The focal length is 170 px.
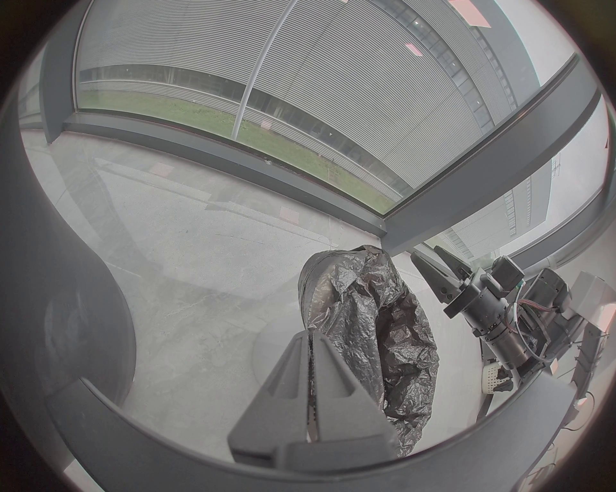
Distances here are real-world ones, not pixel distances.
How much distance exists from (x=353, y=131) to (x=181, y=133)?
0.491m

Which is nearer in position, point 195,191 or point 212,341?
point 212,341

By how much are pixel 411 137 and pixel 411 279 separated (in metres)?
0.599

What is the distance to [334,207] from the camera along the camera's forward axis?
53.0cm

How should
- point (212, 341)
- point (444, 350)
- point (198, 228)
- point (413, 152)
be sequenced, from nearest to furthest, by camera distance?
point (212, 341) → point (198, 228) → point (413, 152) → point (444, 350)

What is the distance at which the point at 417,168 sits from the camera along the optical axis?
17.98 inches

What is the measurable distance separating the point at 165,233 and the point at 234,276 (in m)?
0.178

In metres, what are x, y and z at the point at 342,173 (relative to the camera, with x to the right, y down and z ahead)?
(0.109, -0.241, 0.509)

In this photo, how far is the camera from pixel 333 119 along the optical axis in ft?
1.204

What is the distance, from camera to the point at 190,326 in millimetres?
244

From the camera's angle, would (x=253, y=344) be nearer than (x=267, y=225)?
Yes

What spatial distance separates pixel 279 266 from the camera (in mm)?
387

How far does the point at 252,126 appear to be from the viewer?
381 millimetres

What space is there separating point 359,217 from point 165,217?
1.861ft

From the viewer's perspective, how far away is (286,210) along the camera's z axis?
46.8 cm

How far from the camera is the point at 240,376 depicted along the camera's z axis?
0.814 feet

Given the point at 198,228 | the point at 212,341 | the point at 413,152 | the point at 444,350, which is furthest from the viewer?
the point at 444,350

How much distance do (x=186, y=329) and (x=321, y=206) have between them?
479 mm

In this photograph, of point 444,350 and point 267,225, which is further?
point 444,350

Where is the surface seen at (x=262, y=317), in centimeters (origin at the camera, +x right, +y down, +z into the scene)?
(-9.5, 14.5, 31.9)

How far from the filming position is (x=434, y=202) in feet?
1.491

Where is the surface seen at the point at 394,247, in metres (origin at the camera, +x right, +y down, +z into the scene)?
(0.315, -0.001, 0.567)

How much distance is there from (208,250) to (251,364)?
24.8 cm
